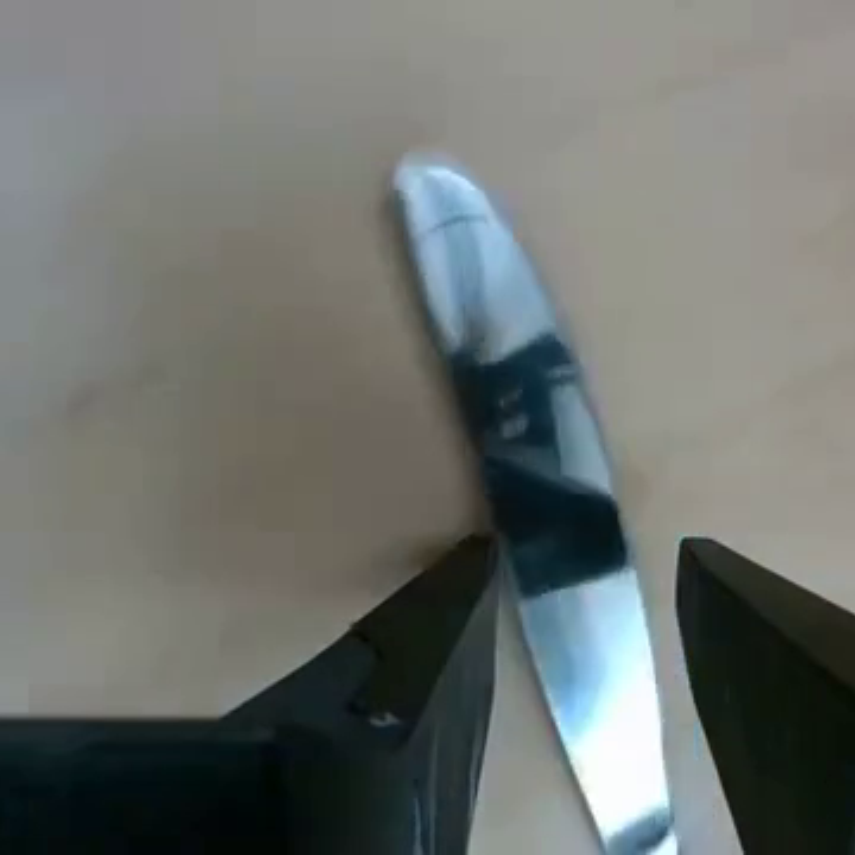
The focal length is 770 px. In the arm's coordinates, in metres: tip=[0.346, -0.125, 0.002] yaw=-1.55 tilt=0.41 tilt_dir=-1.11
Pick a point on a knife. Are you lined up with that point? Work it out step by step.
Knife: at (554, 514)
Where the gripper would land: (550, 560)
Offset right in the picture ~ 0.000 m
Offset up in the picture ~ 0.007 m
Picture right, in the arm's axes = (cos(yaw), sin(yaw)) = (cos(-1.55), sin(-1.55)) = (0.021, -1.000)
Picture up, in the arm's axes = (-sin(yaw), cos(yaw)) = (1.000, 0.021)
Move = offset right * picture right + offset up * picture up = 0.000 * (0.021, -1.000) + 0.007 * (1.000, 0.021) = (0.007, 0.000) m
Target = tip + move = (0.346, -0.125) + (0.007, 0.000) = (0.353, -0.125) m
Distance to move = sqrt(0.007**2 + 0.000**2) = 0.007 m
Lined up (within 0.02 m)? 0.007 < 0.02, so yes
